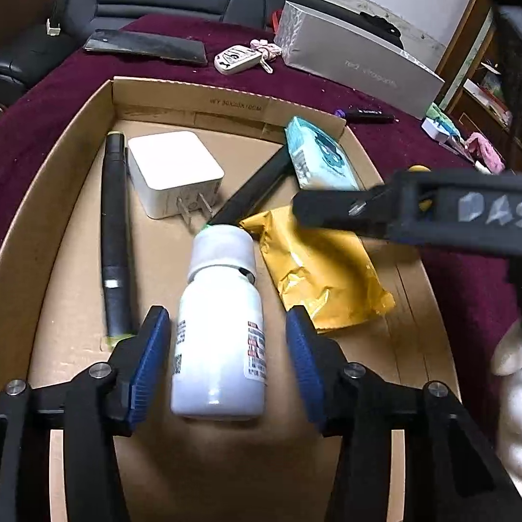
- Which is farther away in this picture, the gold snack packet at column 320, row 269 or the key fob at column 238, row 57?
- the key fob
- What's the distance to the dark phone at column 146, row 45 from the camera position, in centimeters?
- 29.8 cm
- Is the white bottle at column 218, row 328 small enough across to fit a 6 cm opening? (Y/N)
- Y
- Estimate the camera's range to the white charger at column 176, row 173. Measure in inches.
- 5.9 in
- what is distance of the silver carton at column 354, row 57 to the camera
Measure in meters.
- 0.355 m
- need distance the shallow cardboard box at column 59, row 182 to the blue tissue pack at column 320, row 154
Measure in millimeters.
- 156 mm
